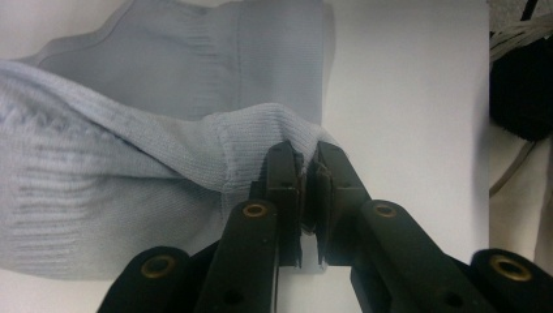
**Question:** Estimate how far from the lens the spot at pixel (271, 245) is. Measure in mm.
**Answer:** 62 millimeters

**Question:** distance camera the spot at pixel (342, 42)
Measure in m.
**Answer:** 0.200 meters

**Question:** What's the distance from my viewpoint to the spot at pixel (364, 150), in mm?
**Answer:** 186 millimeters

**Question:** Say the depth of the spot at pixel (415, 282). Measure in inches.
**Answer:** 2.0 inches

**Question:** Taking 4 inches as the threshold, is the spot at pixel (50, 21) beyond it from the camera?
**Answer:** Yes

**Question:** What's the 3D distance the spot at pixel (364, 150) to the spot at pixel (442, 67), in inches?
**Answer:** 3.1 inches

